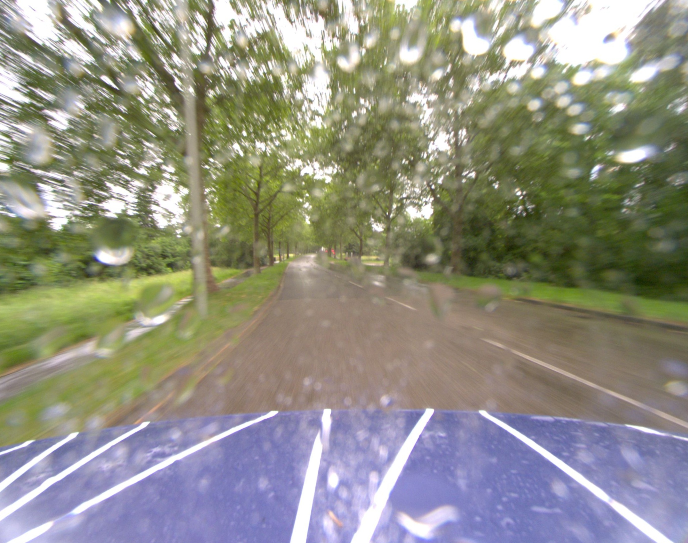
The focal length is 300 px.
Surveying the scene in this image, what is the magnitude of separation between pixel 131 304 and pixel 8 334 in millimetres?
6316

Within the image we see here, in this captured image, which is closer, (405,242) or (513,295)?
(513,295)

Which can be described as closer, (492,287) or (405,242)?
(492,287)

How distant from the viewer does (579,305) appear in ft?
26.6

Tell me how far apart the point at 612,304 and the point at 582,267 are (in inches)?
436

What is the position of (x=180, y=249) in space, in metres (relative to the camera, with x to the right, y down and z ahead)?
(-24.61, -3.35, 44.24)

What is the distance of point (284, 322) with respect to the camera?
7.57 meters

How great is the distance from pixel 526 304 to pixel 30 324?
719 inches

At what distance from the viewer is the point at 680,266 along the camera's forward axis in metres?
12.0

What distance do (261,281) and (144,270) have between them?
25.8 m

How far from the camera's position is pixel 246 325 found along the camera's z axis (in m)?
6.74

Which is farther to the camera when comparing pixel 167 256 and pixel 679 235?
pixel 167 256

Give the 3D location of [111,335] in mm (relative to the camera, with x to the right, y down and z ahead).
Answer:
(-10119, 2748, 12735)

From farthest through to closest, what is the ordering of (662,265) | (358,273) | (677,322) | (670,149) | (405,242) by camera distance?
(405,242) → (358,273) → (662,265) → (670,149) → (677,322)

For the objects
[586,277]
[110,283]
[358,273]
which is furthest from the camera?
[110,283]

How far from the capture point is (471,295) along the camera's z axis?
12401 millimetres

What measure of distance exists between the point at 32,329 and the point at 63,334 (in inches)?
37.9

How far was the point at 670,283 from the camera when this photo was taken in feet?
46.7

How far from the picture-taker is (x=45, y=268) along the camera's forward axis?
855 inches

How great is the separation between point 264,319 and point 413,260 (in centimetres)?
3568

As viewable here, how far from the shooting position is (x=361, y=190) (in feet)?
108

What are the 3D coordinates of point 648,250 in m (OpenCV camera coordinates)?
(10.88, -0.79, 11.46)

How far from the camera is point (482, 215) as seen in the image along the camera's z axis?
3211 centimetres
